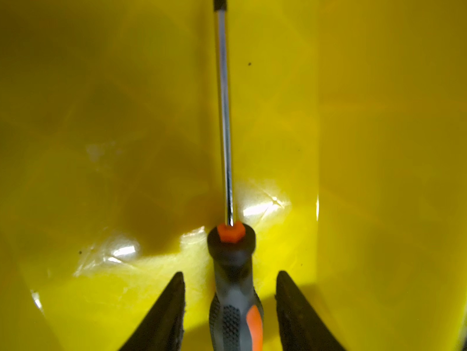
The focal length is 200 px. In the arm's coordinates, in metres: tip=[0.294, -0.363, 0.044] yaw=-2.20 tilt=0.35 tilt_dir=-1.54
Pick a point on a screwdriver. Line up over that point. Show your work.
Screwdriver: at (236, 306)
Spot straight below the gripper: (228, 284)
Error right in the image ~ 0.001 m
Error up in the image ~ -0.003 m
Image right, in the arm's axes = (cos(yaw), sin(yaw)) = (cos(-2.20), sin(-2.20)) = (-0.589, -0.808)
Image up, in the arm's axes = (-sin(yaw), cos(yaw)) = (0.808, -0.589)
Move = error right * image right + error up * image up = 0.001 * (-0.589, -0.808) + (-0.003) * (0.808, -0.589) = (-0.003, 0.001) m
New position = tip + move = (0.294, -0.363) + (-0.003, 0.001) = (0.291, -0.362) m
Distance to move = sqrt((-0.003)**2 + 0.001**2) = 0.003 m
Already lined up (within 0.02 m)? 0.003 < 0.02, so yes
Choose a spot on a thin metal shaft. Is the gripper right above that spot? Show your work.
Thin metal shaft: at (220, 13)
Spot straight below the gripper: (228, 284)
Error right in the image ~ -0.001 m
Error up in the image ~ 0.108 m
Image right, in the arm's axes = (cos(yaw), sin(yaw)) = (cos(-2.20), sin(-2.20)) = (-0.589, -0.808)
Image up, in the arm's axes = (-sin(yaw), cos(yaw)) = (0.808, -0.589)
Move = error right * image right + error up * image up = -0.001 * (-0.589, -0.808) + 0.108 * (0.808, -0.589) = (0.088, -0.063) m
New position = tip + move = (0.294, -0.363) + (0.088, -0.063) = (0.382, -0.426) m
Distance to move = sqrt(0.088**2 + (-0.063)**2) = 0.108 m
Lined up (within 0.02 m)? 0.108 >= 0.02, so no
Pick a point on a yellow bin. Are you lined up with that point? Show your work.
Yellow bin: at (374, 89)
Spot straight below the gripper: (228, 284)
Error right in the image ~ 0.054 m
Error up in the image ~ 0.082 m
Image right, in the arm's axes = (cos(yaw), sin(yaw)) = (cos(-2.20), sin(-2.20)) = (-0.589, -0.808)
Image up, in the arm's axes = (-sin(yaw), cos(yaw)) = (0.808, -0.589)
Move = error right * image right + error up * image up = 0.054 * (-0.589, -0.808) + 0.082 * (0.808, -0.589) = (0.034, -0.092) m
New position = tip + move = (0.294, -0.363) + (0.034, -0.092) = (0.328, -0.455) m
Distance to move = sqrt(0.034**2 + (-0.092)**2) = 0.098 m
Lined up (within 0.02 m)? 0.098 >= 0.02, so no
